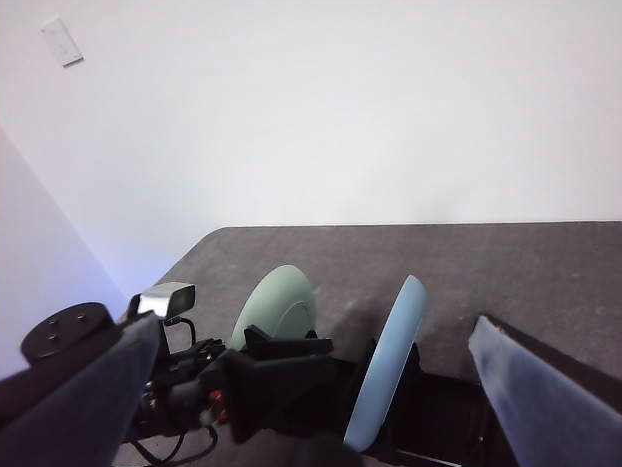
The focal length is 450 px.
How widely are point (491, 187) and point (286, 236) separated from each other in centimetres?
44.6

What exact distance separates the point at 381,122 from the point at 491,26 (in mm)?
225

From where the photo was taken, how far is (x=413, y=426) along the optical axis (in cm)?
51.2

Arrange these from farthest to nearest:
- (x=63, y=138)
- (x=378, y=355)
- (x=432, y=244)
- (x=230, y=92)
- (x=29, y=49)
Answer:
(x=63, y=138), (x=29, y=49), (x=230, y=92), (x=432, y=244), (x=378, y=355)

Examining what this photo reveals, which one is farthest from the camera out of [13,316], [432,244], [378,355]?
[13,316]

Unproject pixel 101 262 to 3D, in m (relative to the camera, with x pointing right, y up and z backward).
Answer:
(-0.700, -0.097, -1.525)

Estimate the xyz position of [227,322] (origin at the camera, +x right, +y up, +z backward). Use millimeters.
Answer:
(-150, -160, -812)

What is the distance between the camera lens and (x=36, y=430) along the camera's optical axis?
7.9cm

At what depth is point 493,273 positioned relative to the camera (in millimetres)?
691

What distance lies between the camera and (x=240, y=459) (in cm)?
57.2

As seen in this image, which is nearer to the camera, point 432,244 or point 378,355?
point 378,355

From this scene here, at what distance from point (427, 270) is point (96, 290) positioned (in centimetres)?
120.9

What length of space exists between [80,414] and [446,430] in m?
0.487

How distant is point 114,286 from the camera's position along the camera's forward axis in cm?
157.6

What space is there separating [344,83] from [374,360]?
0.525m

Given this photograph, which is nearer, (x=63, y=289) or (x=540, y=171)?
(x=540, y=171)

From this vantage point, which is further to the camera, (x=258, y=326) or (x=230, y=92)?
(x=230, y=92)

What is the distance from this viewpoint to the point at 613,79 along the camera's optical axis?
598mm

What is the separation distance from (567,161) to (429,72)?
251 mm

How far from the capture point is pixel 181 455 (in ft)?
1.996

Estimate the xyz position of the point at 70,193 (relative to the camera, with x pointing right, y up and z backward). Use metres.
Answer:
(-0.703, 0.117, -1.337)

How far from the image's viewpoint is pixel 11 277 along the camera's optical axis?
4.364 ft

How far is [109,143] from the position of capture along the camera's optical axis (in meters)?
1.124
